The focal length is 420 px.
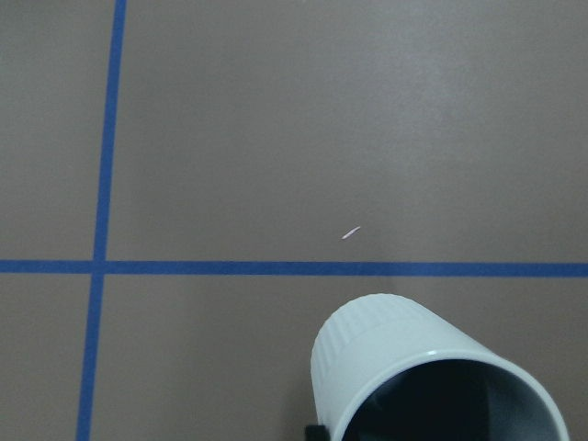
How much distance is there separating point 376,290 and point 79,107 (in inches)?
10.88

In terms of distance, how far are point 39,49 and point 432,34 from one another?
1.065 ft

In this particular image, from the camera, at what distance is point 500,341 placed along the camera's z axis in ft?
0.946

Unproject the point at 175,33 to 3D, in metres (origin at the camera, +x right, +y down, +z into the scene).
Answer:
(-0.098, -0.153, 0.351)

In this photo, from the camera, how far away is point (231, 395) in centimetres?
29.5

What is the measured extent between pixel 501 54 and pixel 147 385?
35.9 cm

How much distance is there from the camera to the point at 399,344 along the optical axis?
163 mm

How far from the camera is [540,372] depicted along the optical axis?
283mm

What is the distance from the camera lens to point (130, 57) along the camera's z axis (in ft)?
1.149

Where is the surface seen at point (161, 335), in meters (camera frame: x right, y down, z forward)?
(-0.097, 0.084, 0.307)

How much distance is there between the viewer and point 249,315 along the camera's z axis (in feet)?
0.998

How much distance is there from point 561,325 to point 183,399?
265 mm

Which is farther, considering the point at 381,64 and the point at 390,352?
the point at 381,64

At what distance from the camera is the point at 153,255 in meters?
0.318

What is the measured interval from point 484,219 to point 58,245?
0.318 m

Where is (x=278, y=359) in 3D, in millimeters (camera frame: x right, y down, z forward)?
(-11, 98, 297)

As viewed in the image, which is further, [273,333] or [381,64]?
[381,64]

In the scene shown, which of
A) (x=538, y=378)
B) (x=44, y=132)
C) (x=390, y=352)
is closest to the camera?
(x=390, y=352)

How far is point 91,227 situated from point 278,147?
6.15 inches

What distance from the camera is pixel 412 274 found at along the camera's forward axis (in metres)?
0.301

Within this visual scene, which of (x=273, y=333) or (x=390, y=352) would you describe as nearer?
(x=390, y=352)

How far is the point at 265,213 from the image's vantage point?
0.317 m

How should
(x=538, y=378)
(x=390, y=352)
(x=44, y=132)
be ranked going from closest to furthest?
(x=390, y=352) → (x=538, y=378) → (x=44, y=132)
